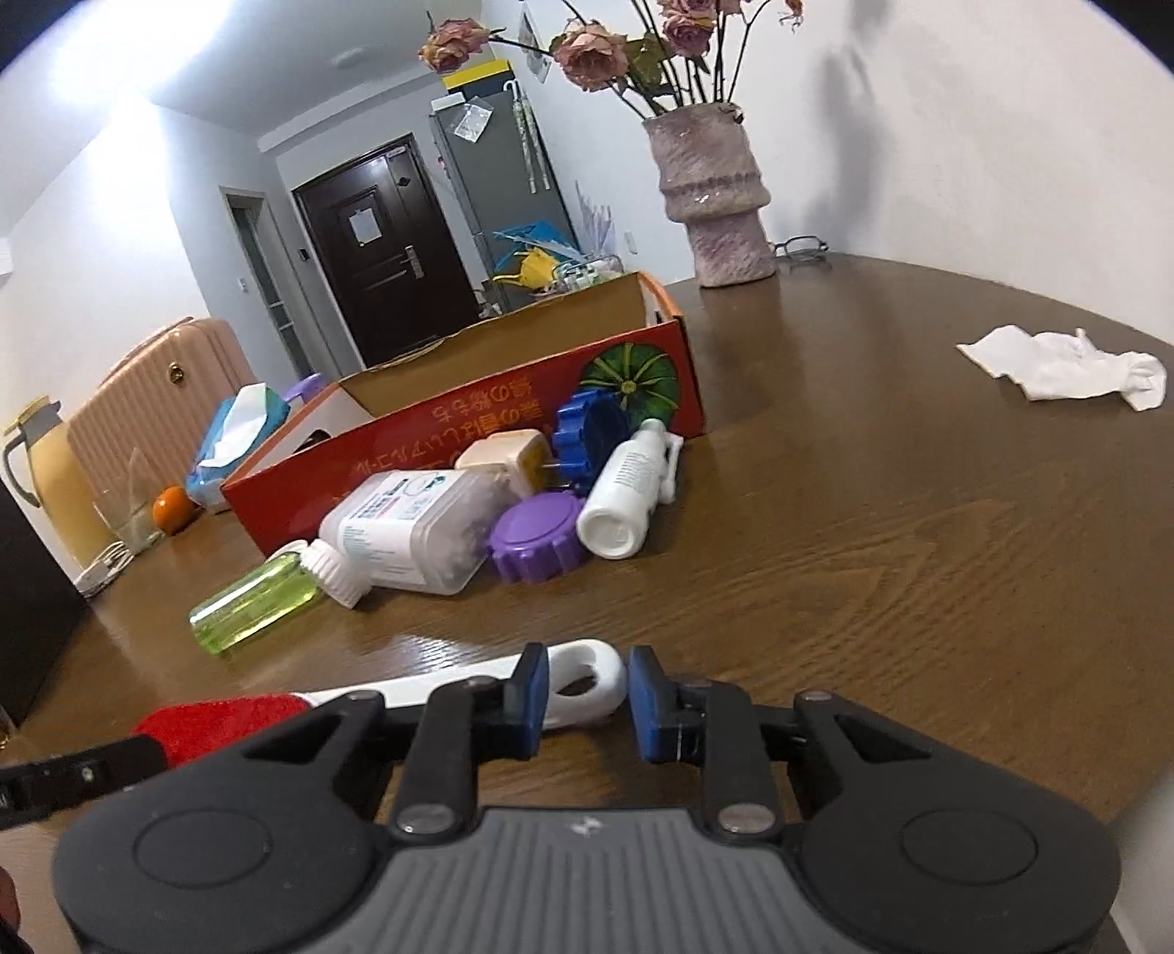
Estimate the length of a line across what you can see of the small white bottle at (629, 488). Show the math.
True size ≈ 2.9 cm
Opposite edges: (602, 470), (655, 506)
Apparent size = √((655 − 602)² + (506 − 470)²) = 64 px
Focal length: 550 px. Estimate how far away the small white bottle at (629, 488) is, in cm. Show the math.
Depth = focal length × true size / apparent size = 550 × 2.9 / 64 = 24.9 cm
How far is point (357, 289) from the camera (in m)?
4.230
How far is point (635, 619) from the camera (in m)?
0.204
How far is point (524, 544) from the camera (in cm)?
23.8
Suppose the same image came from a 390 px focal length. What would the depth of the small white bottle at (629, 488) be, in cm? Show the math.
Depth = focal length × true size / apparent size = 390 × 2.9 / 64 = 17.7 cm
